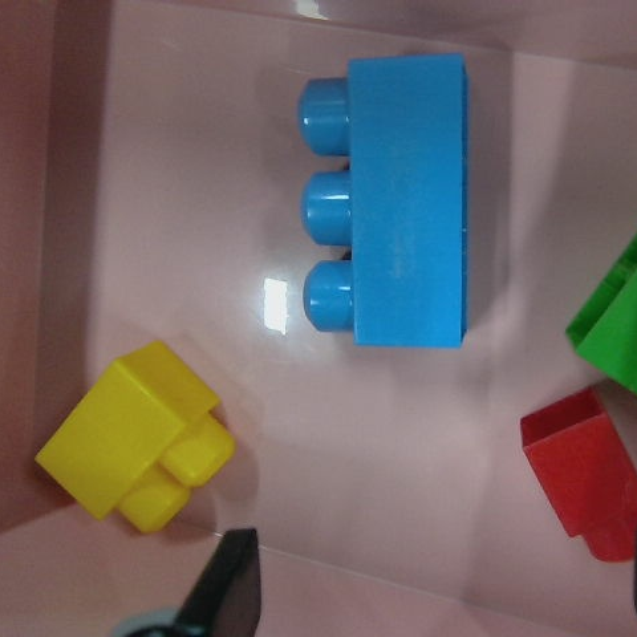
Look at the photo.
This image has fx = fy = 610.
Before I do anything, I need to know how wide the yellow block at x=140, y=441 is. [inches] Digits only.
2.7

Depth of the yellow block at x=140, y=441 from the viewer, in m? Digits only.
0.242

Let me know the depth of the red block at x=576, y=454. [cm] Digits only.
21.4

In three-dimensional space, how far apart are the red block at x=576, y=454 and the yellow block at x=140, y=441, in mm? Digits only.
167

